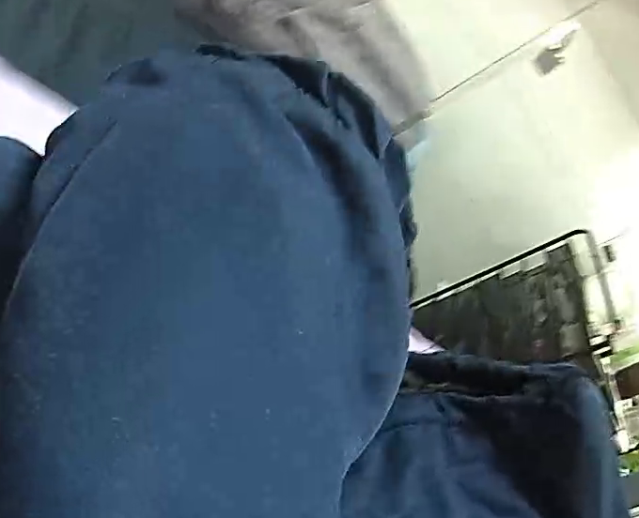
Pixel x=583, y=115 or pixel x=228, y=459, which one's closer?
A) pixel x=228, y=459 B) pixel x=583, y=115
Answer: A
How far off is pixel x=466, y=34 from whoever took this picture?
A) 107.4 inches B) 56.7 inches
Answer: B
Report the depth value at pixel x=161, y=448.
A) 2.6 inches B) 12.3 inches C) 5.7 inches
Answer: A
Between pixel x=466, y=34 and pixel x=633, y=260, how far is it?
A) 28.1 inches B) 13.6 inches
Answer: A
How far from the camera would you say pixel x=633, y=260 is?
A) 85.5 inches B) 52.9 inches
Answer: B
